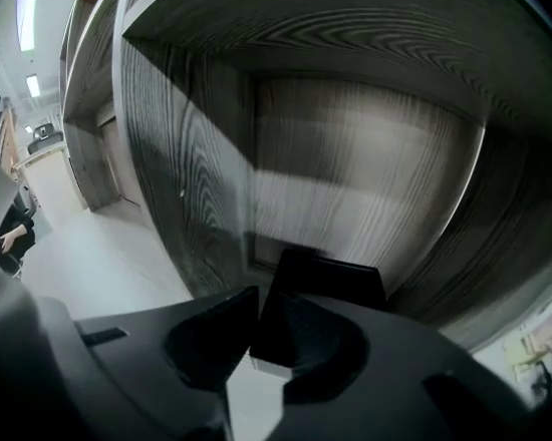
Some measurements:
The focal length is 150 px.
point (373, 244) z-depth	0.159 m
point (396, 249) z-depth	0.149 m
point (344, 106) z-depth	0.105 m
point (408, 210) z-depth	0.125 m
